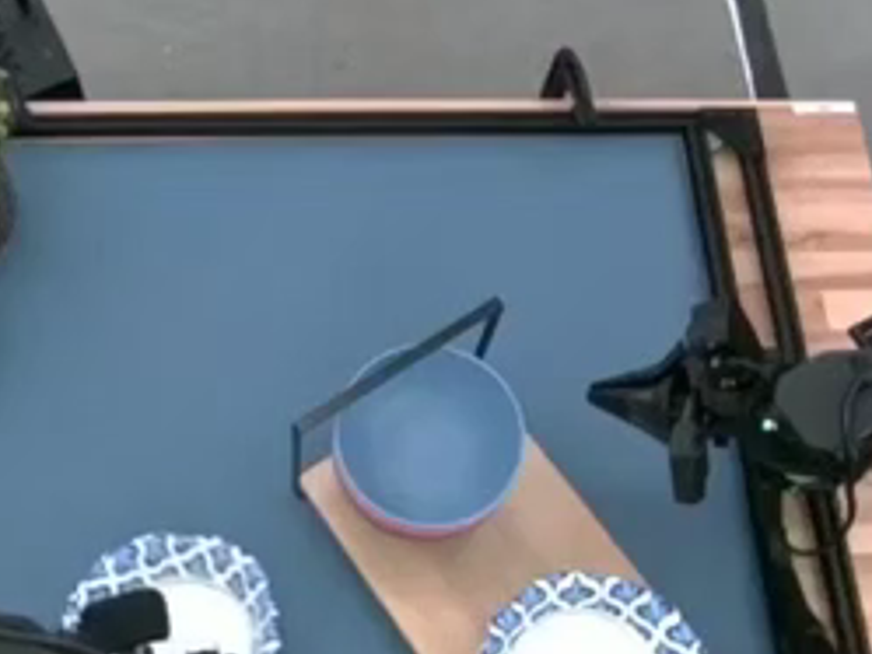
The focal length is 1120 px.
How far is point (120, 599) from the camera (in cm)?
78.0
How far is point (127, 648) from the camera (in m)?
0.766
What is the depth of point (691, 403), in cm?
83.7
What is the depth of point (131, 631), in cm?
76.8
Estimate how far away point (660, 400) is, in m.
0.832
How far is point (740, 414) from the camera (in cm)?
81.5
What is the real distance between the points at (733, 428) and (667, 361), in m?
0.071
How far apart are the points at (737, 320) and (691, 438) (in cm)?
9.5
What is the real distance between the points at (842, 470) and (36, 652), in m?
0.661
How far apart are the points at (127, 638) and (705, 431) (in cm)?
42.9
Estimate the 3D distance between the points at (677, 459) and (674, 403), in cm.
6.8
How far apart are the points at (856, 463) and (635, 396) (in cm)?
20.4
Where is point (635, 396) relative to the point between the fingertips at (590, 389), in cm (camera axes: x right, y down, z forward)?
2.4, 0.2, -3.8
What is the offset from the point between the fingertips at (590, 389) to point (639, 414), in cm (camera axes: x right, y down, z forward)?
2.9, 1.6, -3.2
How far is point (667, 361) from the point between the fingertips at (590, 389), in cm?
6.4
